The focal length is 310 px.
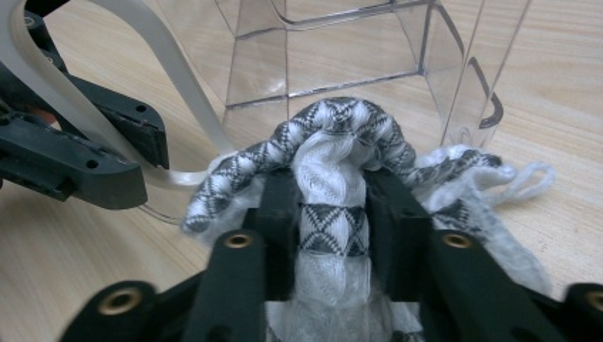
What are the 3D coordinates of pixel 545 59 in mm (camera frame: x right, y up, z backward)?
(130, 59, -163)

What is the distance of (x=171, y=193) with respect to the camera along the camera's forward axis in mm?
170

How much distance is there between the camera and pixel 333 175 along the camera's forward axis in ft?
0.26

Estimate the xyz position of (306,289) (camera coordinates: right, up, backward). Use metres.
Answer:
(0.001, -0.028, -0.073)

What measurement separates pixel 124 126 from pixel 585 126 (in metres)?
0.20

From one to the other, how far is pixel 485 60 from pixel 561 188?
84 millimetres

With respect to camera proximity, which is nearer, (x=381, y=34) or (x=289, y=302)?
(x=289, y=302)

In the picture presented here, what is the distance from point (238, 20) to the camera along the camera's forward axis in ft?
0.85

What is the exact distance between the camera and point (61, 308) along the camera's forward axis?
5.73 inches

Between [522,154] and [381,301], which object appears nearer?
[381,301]

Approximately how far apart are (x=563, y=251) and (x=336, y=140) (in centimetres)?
9.9

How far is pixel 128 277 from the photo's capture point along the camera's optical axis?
0.482ft

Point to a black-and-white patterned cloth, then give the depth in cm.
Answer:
(334, 143), 8.1 cm

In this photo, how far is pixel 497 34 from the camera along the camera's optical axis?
7.13 inches

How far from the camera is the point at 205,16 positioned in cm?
27.8

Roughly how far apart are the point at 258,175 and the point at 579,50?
18.5cm

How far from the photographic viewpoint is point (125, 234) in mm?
161

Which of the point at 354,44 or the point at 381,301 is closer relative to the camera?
the point at 381,301
